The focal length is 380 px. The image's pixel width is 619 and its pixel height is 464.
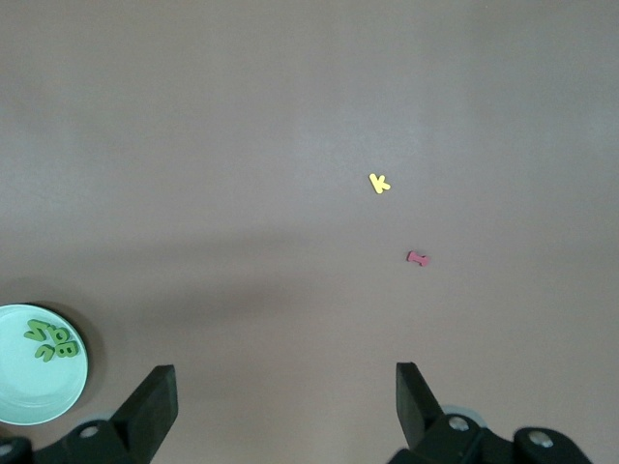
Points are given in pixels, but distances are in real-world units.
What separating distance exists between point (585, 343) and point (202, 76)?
30.26 inches

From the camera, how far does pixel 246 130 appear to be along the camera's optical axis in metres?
0.577

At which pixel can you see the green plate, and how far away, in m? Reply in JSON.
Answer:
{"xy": [28, 396], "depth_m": 0.609}

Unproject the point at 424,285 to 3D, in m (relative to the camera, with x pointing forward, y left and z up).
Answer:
(0.614, -0.185, -0.085)

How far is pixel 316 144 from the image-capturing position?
583 mm

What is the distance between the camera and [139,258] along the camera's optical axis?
0.595 metres

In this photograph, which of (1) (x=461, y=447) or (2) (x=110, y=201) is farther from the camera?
(2) (x=110, y=201)

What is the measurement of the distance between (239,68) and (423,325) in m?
0.504

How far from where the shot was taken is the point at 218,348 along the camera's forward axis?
0.616 metres

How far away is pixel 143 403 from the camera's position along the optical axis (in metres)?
0.119

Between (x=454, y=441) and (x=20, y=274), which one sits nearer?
(x=454, y=441)

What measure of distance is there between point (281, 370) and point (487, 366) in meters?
0.351

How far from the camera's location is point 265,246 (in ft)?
1.964

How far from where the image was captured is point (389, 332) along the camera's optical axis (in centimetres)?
62.1

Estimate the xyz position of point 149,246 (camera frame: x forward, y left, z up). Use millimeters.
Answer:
(593, 258, -21)

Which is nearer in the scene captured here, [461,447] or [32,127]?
[461,447]

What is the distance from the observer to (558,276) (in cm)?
61.9

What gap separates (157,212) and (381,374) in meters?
0.454
